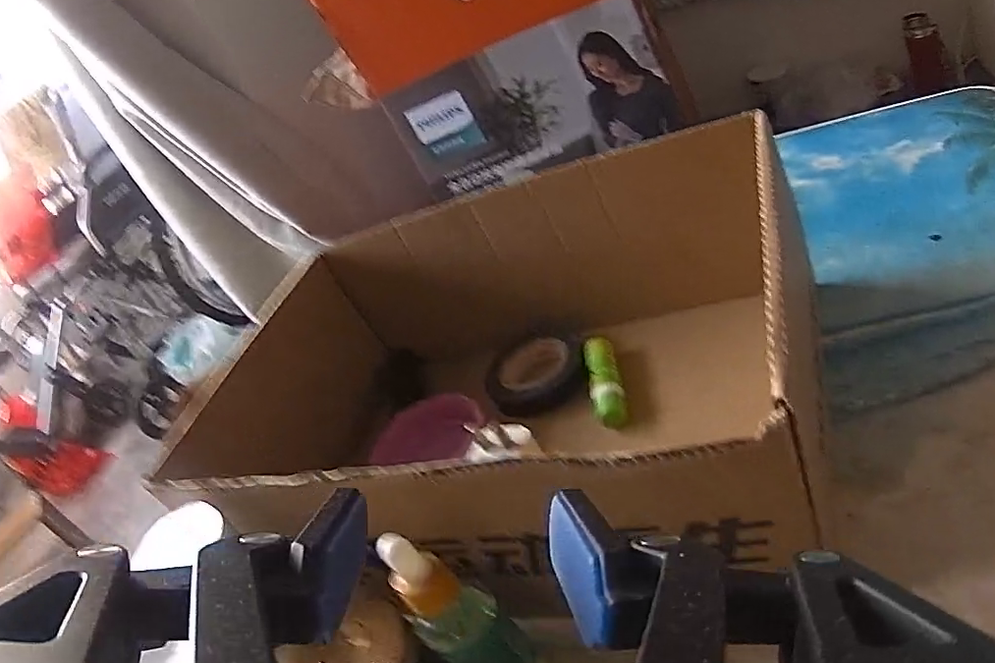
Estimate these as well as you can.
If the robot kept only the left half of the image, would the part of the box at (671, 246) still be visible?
No

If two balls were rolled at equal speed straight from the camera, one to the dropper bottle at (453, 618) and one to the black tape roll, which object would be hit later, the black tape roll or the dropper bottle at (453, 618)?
The black tape roll

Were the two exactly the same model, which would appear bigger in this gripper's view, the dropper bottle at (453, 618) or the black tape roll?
The dropper bottle

